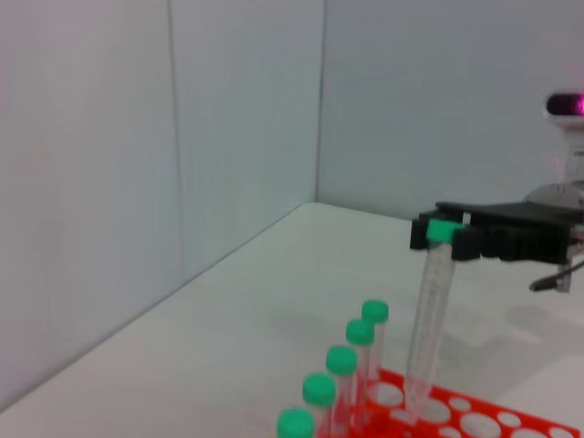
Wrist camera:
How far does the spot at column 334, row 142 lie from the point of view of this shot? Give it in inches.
37.1 in
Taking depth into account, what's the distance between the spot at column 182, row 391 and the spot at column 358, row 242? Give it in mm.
398 mm
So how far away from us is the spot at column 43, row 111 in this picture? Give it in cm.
45.7 cm
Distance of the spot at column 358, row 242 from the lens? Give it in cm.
83.0 cm
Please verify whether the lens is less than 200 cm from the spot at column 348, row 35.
Yes
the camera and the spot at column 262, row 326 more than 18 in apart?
Yes
